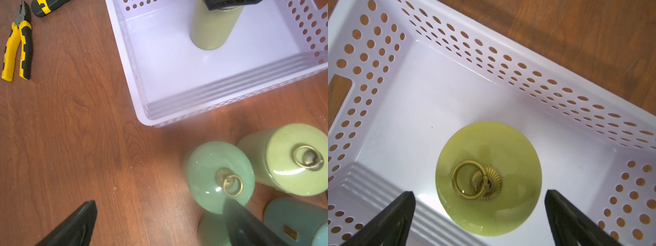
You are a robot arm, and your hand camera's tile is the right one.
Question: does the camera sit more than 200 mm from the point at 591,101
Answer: no

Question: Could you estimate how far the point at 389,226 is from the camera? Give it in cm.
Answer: The point at 389,226 sits about 6.7 cm away.

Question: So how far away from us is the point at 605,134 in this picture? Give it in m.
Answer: Close to 0.168 m.

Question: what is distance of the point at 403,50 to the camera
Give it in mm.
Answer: Looks like 173 mm.

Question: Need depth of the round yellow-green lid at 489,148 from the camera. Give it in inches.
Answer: 3.9 in.

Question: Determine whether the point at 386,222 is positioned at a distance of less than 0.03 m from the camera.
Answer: no

